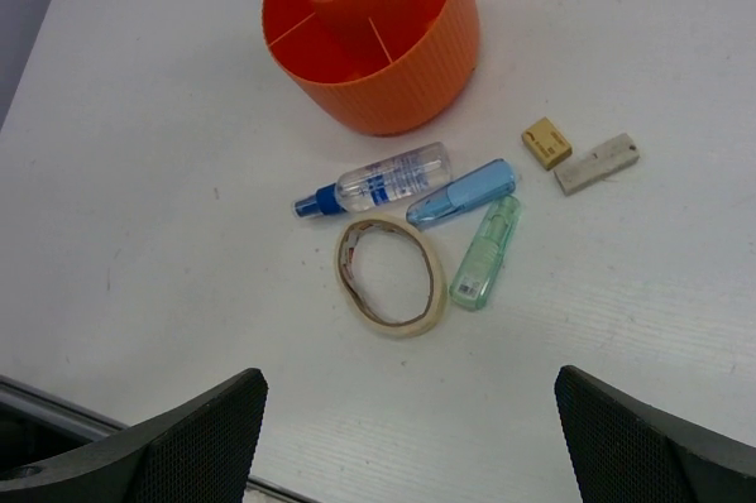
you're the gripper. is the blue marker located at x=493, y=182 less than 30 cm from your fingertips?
yes
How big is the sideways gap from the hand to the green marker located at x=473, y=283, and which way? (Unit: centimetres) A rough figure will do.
right by 4 cm
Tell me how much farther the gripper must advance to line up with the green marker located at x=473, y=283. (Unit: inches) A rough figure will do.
6 in
